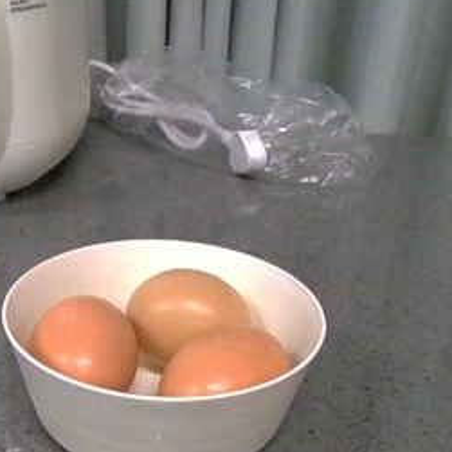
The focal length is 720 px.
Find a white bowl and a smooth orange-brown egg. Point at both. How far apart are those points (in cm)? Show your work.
White bowl: pixel (139, 433), depth ≈ 22.7 cm
Smooth orange-brown egg: pixel (179, 305), depth ≈ 28.0 cm
Offset in the image plane ≈ 4.6 cm
Depth offset = 28.0 - 22.7 = 5.3 cm
Straight-line distance = √(offset in the image plane² + depth offset²) = √(4.6² + 5.3²) = 7.0 cm
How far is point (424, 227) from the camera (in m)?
0.46
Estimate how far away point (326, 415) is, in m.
0.28
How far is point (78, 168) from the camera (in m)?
0.55
